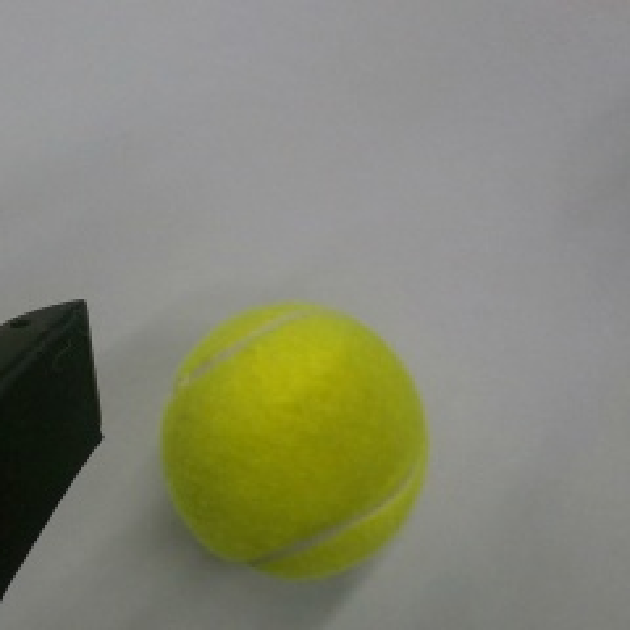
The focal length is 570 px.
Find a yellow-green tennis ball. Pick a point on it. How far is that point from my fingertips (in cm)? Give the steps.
Where the fingertips would meet: at (355, 325), depth ≈ 11.2 cm
Yellow-green tennis ball: at (295, 434), depth ≈ 11.5 cm
Ahead = object depth − fingertip depth = 11.5 − 11.2 = 0.3 cm
Right of the fingertips ≈ -1.2 cm
Down from the fingertips ≈ 2.2 cm
Distance = √(ahead² + right² + down²) = √(0.3² + (-1.2)² + 2.2²) = 2.5 cm
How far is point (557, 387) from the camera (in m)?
0.21
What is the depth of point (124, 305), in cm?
18.9
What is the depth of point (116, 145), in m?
0.22
